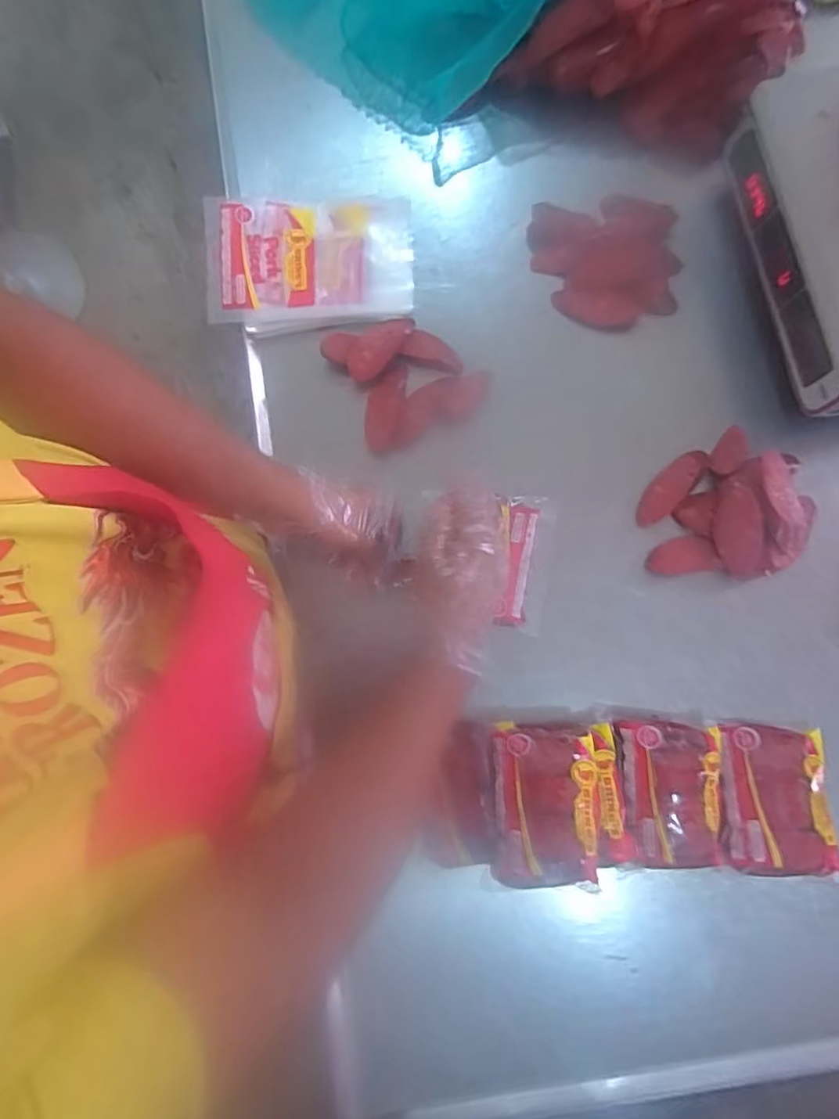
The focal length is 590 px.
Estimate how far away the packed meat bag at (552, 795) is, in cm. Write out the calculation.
Endpoints: (545, 725), (545, 886)
Real size ≈ 14.6 cm
Size in the image = 886 − 725 = 161 px
Distance = focal length × real size / size in the image = 590 × 14.6 / 161 = 53.5 cm
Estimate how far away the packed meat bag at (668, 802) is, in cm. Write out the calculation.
Endpoints: (665, 719), (677, 869)
Real size ≈ 14.7 cm
Size in the image = √((677 − 665)² + (869 − 719)²) = 150 px
Distance = focal length × real size / size in the image = 590 × 14.7 / 150 = 57.8 cm
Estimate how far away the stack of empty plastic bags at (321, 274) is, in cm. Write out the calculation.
Endpoints: (206, 265), (413, 265)
Real size ≈ 24.7 cm
Size in the image = 413 − 206 = 207 px
Distance = focal length × real size / size in the image = 590 × 24.7 / 207 = 70.4 cm
